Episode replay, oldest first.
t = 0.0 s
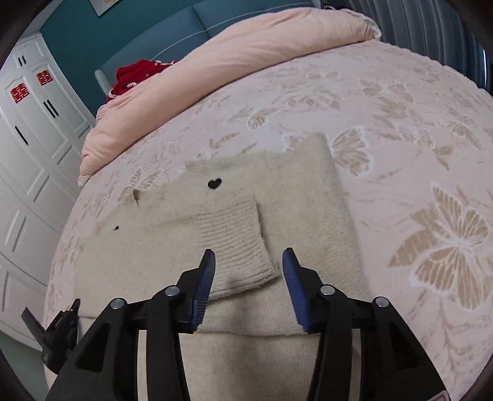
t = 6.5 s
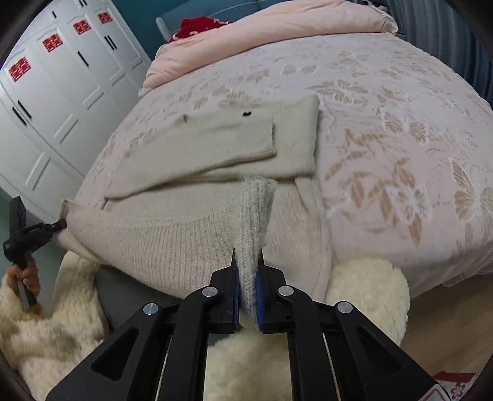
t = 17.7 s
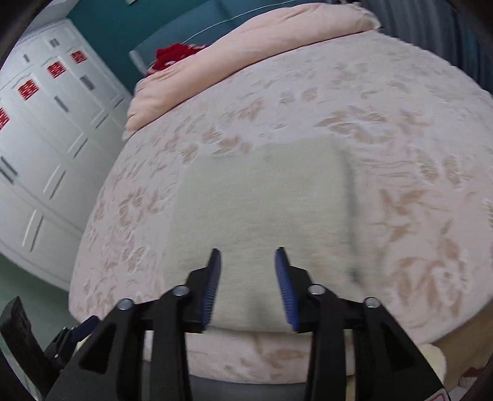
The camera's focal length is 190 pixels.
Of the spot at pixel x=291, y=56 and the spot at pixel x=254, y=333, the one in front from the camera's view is the spot at pixel x=254, y=333.
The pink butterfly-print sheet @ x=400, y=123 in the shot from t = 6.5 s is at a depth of 24.4 centimeters.
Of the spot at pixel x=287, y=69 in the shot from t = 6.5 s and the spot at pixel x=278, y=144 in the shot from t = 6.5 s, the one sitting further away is the spot at pixel x=287, y=69 in the shot from t = 6.5 s.
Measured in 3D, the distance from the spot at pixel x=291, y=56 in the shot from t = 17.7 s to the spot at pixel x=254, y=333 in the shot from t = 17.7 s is 99.6 centimeters.
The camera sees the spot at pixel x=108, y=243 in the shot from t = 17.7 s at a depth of 44.0 centimeters.
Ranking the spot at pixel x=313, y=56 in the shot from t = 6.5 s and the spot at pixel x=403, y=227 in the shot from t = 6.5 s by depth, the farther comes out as the spot at pixel x=313, y=56 in the shot from t = 6.5 s.
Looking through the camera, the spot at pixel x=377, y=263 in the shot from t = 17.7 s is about 17.1 centimeters away.
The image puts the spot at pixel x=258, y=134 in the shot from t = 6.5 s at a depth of 31.2 centimeters.
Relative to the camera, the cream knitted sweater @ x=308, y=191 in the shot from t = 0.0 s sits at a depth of 16.6 centimeters.
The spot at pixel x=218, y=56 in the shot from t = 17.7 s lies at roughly 73.6 centimeters from the camera.
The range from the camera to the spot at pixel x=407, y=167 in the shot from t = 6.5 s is 20.1 centimeters.
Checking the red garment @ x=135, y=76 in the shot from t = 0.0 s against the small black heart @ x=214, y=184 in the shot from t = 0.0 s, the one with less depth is the small black heart.
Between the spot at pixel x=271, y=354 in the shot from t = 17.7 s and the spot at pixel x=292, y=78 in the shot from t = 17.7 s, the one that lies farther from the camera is the spot at pixel x=292, y=78 in the shot from t = 17.7 s.
